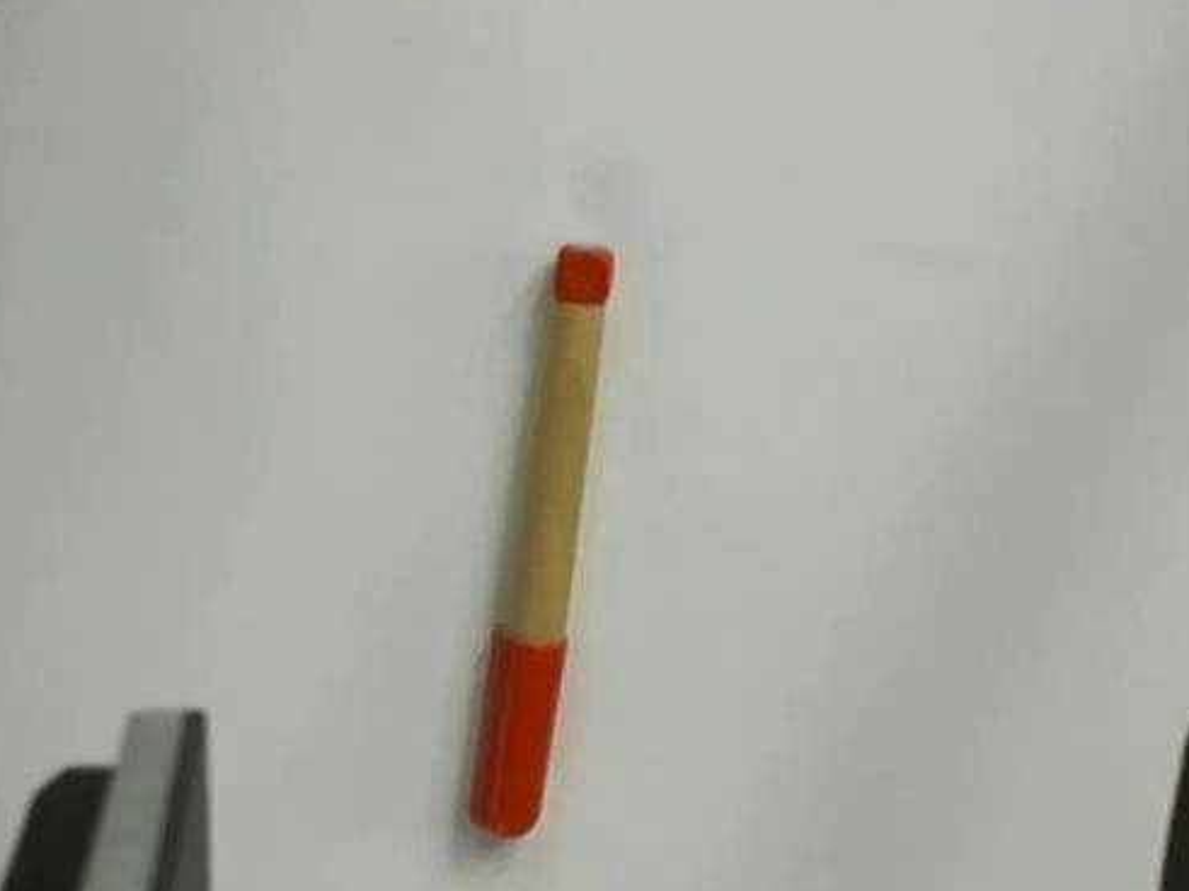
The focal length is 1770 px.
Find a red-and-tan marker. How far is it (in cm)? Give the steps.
Location: (531, 628)
Edges: (503, 837), (582, 246)
Apparent span = √((582 - 503)² + (837 - 246)²) = 596 px
Real span ≈ 13.8 cm
Depth = focal length × real span / apparent span = 1770 × 13.8 / 596 = 41.0 cm
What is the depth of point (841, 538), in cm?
39.7
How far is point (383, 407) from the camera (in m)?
0.404
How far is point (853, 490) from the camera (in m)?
0.394
